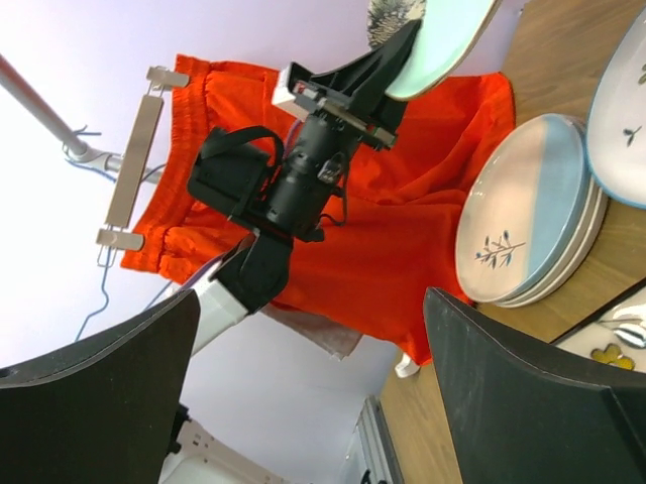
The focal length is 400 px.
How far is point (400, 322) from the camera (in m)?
0.547
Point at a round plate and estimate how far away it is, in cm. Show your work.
Position in the image: (523, 207)
Edge pixels: (480, 300), (566, 117)
Size in the image = √((566 − 480)² + (300 − 117)²) = 202 px
Actual size ≈ 19.9 cm
Depth = focal length × actual size / size in the image = 400 × 19.9 / 202 = 39.4 cm
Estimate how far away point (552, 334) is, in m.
0.356
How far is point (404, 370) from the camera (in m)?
0.612
